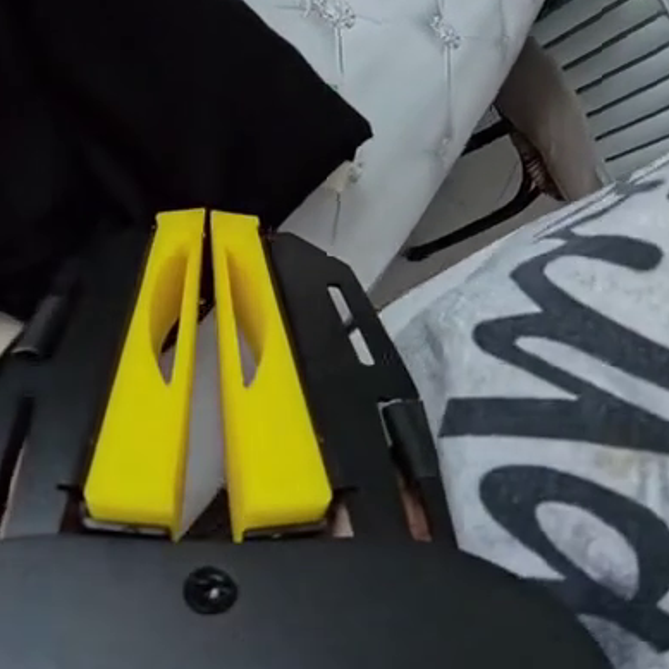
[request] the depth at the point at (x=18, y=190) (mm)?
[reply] 130
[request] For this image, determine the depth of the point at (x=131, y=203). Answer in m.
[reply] 0.152
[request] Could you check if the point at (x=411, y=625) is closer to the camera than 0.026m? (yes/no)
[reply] no
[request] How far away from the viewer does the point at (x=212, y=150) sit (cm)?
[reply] 16.5
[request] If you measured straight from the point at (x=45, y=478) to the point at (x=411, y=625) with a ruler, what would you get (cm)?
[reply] 5.2
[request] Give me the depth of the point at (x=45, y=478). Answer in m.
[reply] 0.061
